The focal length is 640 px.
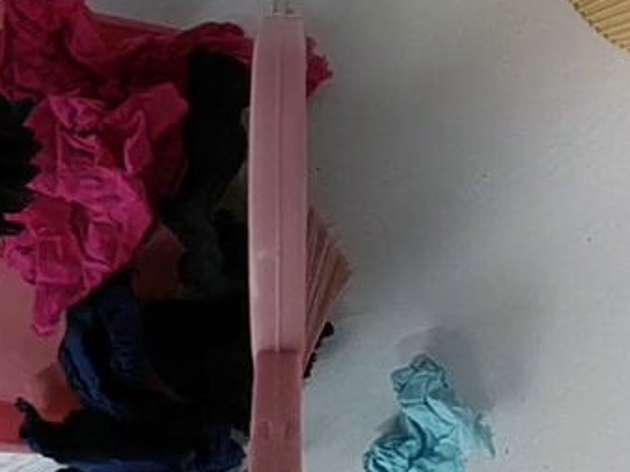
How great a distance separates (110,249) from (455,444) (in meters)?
0.135

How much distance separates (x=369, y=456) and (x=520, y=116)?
14.3cm

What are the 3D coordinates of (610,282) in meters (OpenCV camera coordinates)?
(0.127, 0.021, 0.255)

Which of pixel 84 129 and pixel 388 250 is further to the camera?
pixel 388 250

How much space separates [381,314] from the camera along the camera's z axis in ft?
0.766

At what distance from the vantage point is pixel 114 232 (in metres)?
0.168

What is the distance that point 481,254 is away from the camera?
0.241 meters

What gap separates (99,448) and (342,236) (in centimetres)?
11.0

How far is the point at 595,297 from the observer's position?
25.4 cm

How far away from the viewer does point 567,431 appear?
253 mm

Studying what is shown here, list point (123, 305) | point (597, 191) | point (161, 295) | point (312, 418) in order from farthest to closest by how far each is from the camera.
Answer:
1. point (597, 191)
2. point (312, 418)
3. point (161, 295)
4. point (123, 305)

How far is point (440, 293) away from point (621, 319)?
9.0 centimetres

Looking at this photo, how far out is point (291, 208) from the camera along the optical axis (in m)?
0.110

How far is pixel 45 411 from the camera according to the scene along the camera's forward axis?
0.199 m

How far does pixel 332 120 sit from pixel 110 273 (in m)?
0.097

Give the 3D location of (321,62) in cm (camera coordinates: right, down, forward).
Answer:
(0.3, -5.9, 21.5)

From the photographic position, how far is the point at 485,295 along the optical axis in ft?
0.795

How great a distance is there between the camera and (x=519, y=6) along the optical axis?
0.242 metres

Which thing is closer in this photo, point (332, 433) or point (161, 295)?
point (161, 295)

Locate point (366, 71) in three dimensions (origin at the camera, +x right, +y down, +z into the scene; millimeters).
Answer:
(19, -60, 229)

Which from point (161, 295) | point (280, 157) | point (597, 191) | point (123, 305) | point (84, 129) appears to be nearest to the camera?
point (280, 157)

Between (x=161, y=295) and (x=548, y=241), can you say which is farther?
(x=548, y=241)

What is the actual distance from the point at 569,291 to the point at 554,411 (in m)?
0.051
